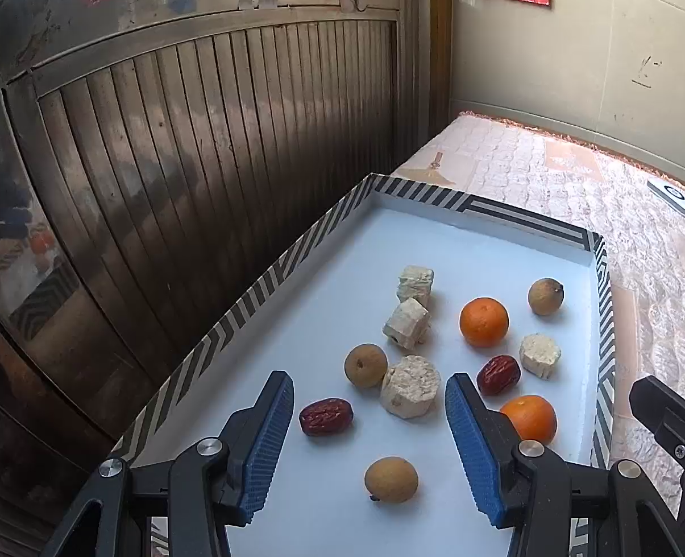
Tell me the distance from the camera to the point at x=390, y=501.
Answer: 13.4 centimeters
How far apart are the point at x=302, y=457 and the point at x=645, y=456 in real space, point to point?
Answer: 20.8 centimeters
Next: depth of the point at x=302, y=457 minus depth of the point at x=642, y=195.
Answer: -20.1 centimeters
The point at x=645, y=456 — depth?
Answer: 13.1 centimeters
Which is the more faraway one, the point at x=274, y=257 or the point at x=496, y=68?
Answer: the point at x=496, y=68
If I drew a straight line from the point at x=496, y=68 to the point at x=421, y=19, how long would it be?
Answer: 21.7 centimeters
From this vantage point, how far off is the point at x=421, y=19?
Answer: 57.4 centimeters
